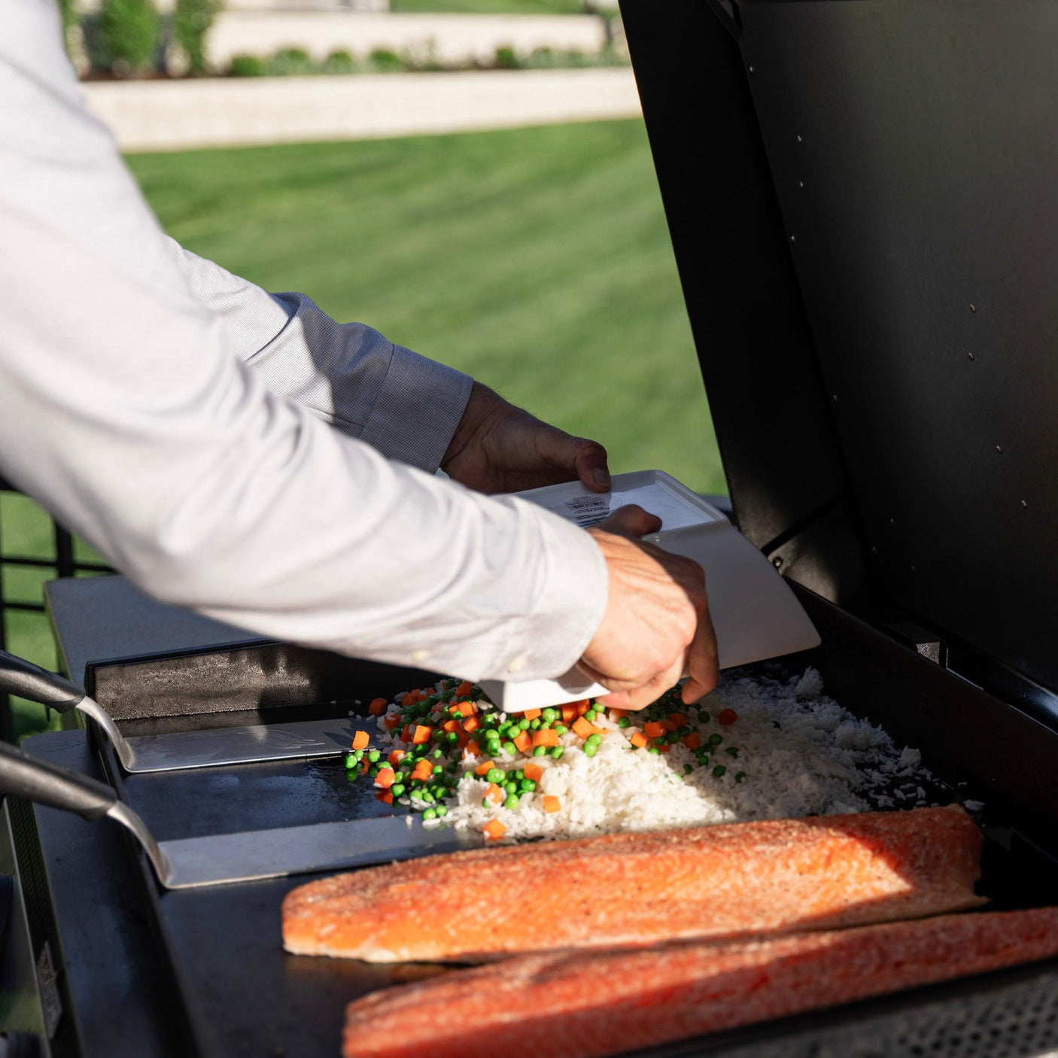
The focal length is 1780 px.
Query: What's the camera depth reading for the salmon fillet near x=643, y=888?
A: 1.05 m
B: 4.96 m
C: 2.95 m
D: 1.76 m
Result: A: 1.05 m
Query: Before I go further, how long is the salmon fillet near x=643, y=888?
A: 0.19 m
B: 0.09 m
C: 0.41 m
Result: C: 0.41 m
